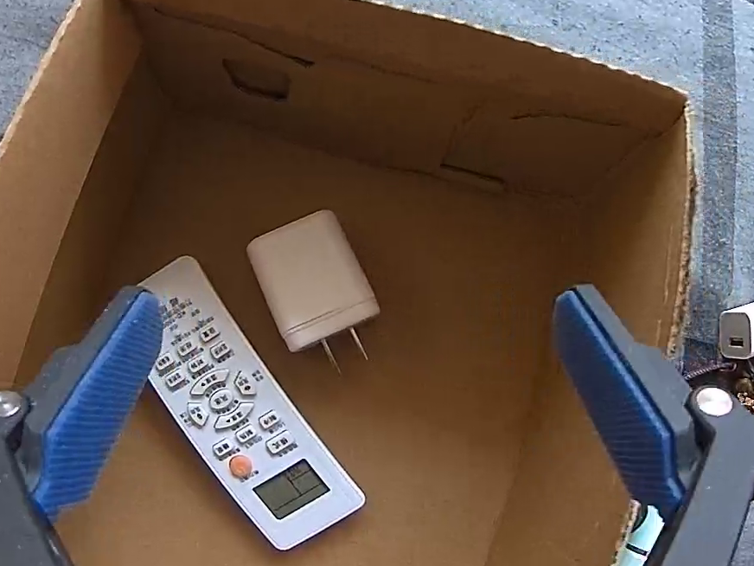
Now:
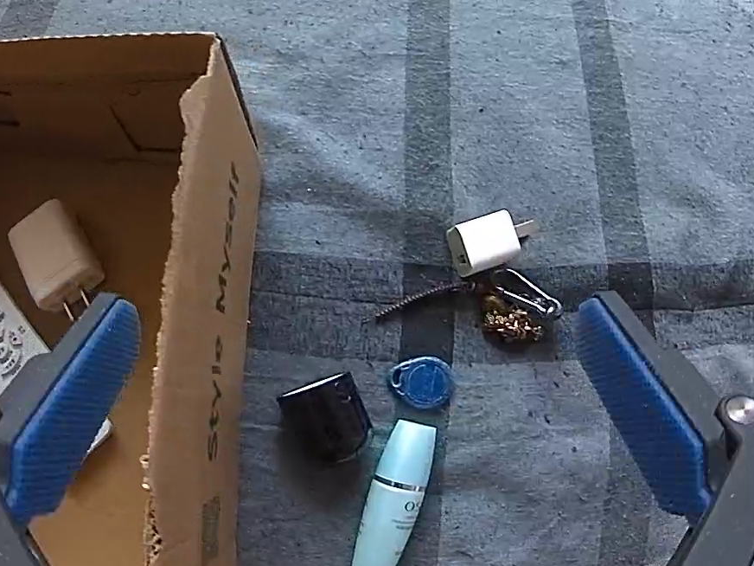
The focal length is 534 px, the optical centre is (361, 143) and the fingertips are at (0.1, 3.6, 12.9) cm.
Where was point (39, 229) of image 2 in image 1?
[303, 249]
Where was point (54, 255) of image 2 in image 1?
[326, 289]
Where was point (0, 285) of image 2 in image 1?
[225, 311]
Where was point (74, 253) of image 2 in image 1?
[358, 292]
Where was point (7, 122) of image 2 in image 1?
[261, 91]
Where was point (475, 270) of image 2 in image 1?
[752, 356]
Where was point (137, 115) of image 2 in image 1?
[488, 136]
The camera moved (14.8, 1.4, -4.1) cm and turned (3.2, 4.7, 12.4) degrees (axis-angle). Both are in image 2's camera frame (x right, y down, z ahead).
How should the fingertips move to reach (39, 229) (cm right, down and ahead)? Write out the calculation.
Same point in image 1: (303, 249)
Lens distortion: too large to triangulate
Depth by eye ~ 25.2 cm
Right of the camera ~ -17.7 cm
Down from the camera ~ 4.7 cm
From the fingertips = (right, down, depth) - fingertips = (-17.7, 4.7, 25.2) - (0.1, 3.6, 12.9) = (-17.8, 1.1, 12.3) cm
Is that point where the fingertips would close? no
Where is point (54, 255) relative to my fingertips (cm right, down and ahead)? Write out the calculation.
Same point in image 1: (326, 289)
Lens distortion: too large to triangulate
Depth by eye ~ 24.5 cm
Right of the camera ~ -16.3 cm
Down from the camera ~ 5.9 cm
From the fingertips = (right, down, depth) - fingertips = (-16.3, 5.9, 24.5) - (0.1, 3.6, 12.9) = (-16.4, 2.3, 11.6) cm
Is that point where the fingertips would close? no
